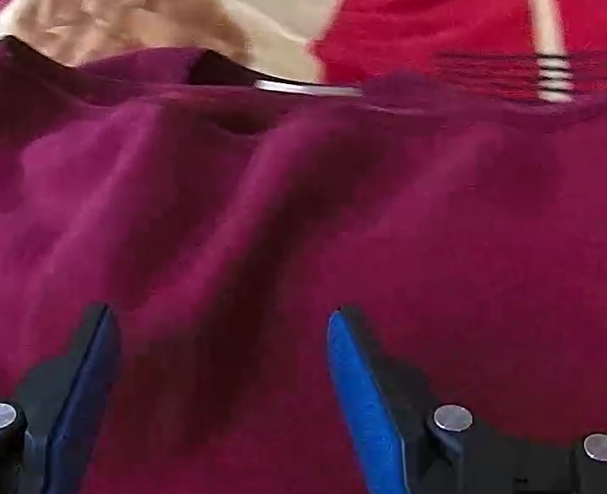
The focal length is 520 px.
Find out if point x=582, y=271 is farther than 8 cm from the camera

yep

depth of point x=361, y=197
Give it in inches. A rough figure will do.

It's 7 in away.

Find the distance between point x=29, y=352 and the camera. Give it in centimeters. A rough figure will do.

Roughly 15 cm from the viewpoint.

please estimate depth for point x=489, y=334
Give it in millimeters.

That's 139 mm.

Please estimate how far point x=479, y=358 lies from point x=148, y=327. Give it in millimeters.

About 93 mm.

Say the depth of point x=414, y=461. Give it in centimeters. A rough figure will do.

About 8 cm from the camera.

